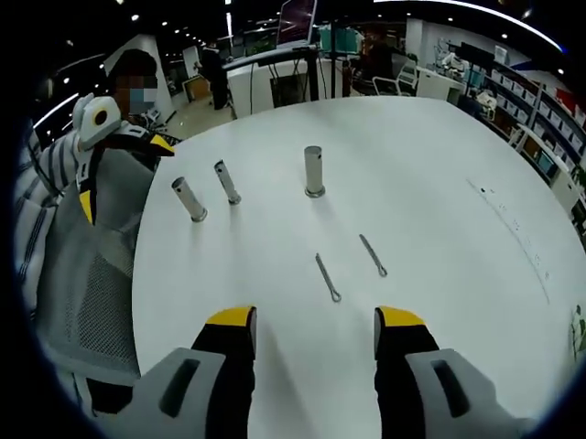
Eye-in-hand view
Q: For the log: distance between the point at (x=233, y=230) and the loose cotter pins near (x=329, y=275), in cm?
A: 12.4 centimeters.
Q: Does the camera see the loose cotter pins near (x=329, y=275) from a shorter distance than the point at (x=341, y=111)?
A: Yep.
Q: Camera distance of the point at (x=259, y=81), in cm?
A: 145.4 centimeters.
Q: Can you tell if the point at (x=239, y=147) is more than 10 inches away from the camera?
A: Yep.
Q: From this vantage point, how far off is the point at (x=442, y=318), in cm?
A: 14.0 centimeters.
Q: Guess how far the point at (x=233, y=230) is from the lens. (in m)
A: 0.223 meters.
